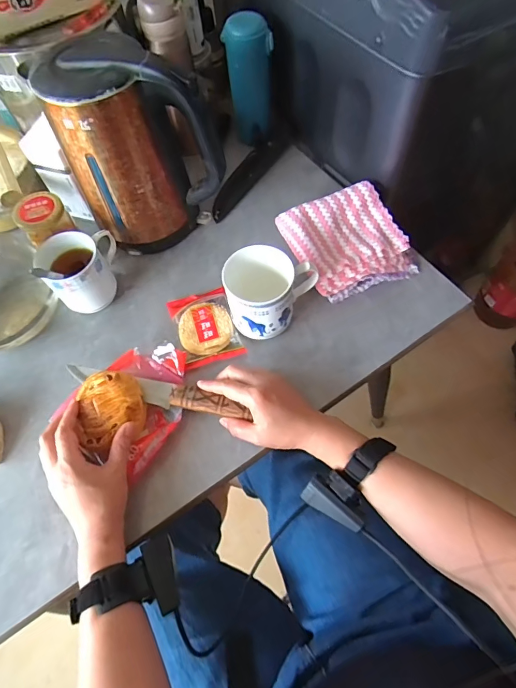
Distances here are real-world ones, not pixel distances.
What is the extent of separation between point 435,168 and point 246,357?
2.622 feet

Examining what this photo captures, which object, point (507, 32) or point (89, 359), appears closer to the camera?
point (89, 359)

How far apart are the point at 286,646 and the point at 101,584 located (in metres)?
0.257

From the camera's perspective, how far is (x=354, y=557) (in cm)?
48.3

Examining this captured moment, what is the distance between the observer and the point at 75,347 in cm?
55.6

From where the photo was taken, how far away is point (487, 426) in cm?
109.2

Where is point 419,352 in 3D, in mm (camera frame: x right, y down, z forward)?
(480, 25, 1184)

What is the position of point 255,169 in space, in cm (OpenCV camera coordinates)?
(-0.4, -29.2, 66.7)

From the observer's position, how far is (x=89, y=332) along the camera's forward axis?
0.563m

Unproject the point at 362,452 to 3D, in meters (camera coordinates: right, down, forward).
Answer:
(0.109, 0.113, 0.417)

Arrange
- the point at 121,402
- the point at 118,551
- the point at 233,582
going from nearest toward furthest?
1. the point at 118,551
2. the point at 121,402
3. the point at 233,582

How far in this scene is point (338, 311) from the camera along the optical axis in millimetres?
558

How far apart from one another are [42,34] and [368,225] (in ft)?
1.630

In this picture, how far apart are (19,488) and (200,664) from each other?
0.288 metres

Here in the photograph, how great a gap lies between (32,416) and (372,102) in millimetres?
600

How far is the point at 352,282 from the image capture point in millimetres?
540

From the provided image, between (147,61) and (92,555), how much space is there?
501 mm

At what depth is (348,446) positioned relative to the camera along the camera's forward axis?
1.389 feet

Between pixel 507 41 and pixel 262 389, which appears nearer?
pixel 262 389

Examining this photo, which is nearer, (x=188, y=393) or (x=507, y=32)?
(x=188, y=393)

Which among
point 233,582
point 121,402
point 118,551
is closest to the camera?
point 118,551

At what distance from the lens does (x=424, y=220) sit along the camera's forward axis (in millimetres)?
1127

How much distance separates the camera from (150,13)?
0.526 metres
